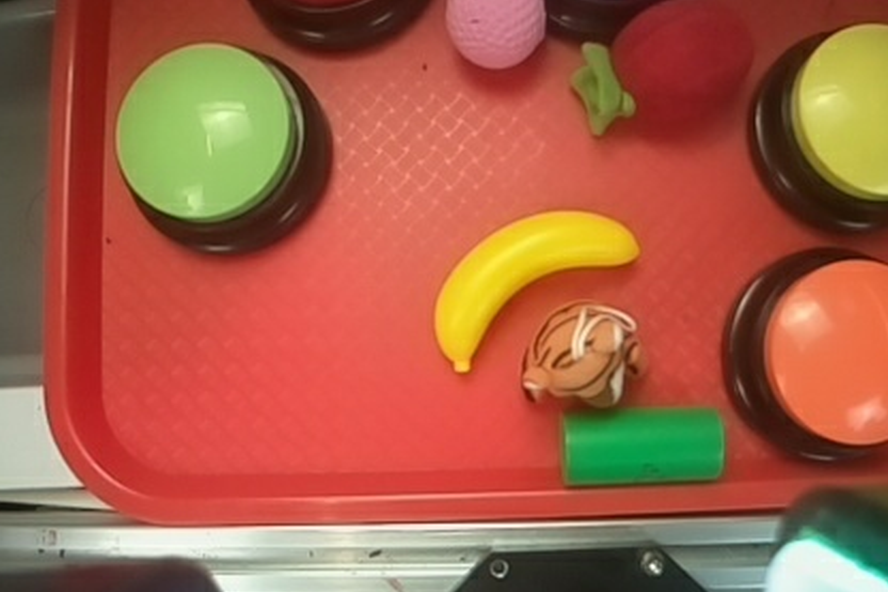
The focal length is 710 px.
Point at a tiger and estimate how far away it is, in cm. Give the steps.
Position in the image: (583, 355)
Opposite edges: (529, 347), (639, 361)
Size in pixels = sqrt((639 - 529)^2 + (361 - 347)^2) = 111 px
True size: about 4.1 cm
Distance from the camera = focal length * true size / size in pixels = 710 * 4.1 / 111 = 26.2 cm
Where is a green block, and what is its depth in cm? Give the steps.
Position in the image: (643, 443)
Opposite edges: (565, 450), (727, 443)
Size in pixels = sqrt((727 - 565)^2 + (450 - 443)^2) = 162 px
True size: about 6.2 cm
Distance from the camera = focal length * true size / size in pixels = 710 * 6.2 / 162 = 27.2 cm
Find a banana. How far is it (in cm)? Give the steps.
Position in the image: (521, 276)
Opposite edges: (436, 331), (607, 218)
Size in pixels = sqrt((607 - 436)^2 + (331 - 218)^2) = 205 px
True size: about 8.1 cm
Distance from the camera = focal length * true size / size in pixels = 710 * 8.1 / 205 = 28.1 cm
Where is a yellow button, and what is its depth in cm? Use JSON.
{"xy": [871, 116], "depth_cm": 26.2}
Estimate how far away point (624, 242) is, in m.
0.280
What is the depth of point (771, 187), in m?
0.292
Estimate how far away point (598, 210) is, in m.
0.297
